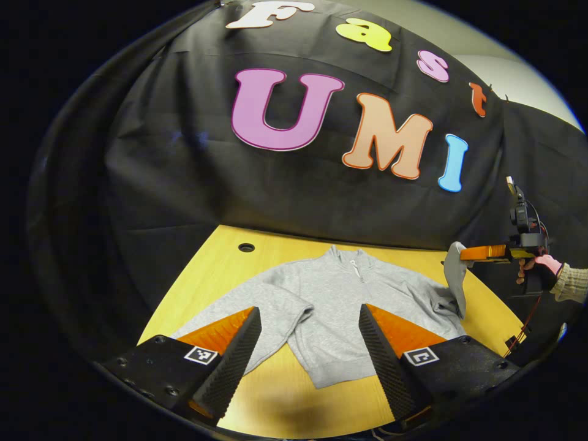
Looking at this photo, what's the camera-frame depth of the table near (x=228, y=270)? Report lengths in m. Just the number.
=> 0.472
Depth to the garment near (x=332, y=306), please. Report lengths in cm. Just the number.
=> 40.3
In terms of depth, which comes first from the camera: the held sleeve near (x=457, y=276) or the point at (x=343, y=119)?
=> held sleeve near (x=457, y=276)
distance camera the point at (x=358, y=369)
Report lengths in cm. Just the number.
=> 23.5
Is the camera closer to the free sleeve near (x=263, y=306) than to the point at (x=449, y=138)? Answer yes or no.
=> Yes.
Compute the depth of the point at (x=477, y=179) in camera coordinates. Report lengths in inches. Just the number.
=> 23.0
